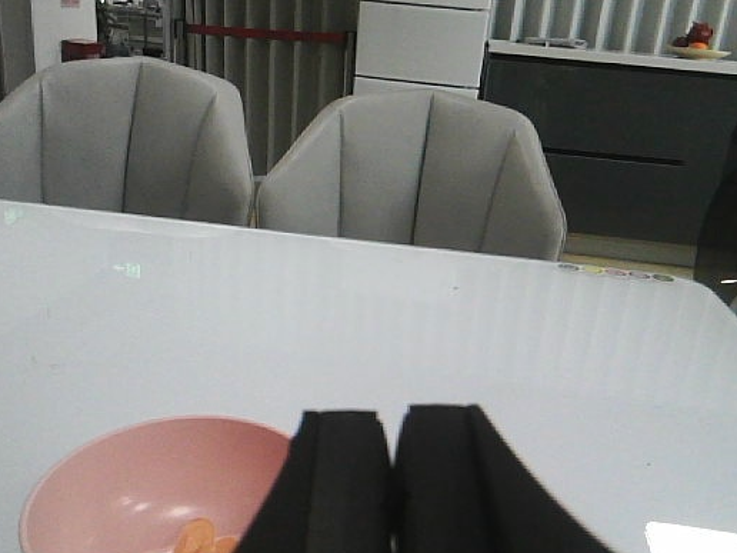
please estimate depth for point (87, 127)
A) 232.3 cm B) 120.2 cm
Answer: B
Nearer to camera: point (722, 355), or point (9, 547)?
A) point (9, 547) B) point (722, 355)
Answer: A
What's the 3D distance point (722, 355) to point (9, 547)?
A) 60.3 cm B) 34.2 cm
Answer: A
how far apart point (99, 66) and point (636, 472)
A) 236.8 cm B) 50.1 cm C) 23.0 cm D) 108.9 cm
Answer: D
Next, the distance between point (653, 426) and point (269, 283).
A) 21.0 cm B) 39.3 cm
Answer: B
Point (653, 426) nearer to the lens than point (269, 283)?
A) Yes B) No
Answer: A
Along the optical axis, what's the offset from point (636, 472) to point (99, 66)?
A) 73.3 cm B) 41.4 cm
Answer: A
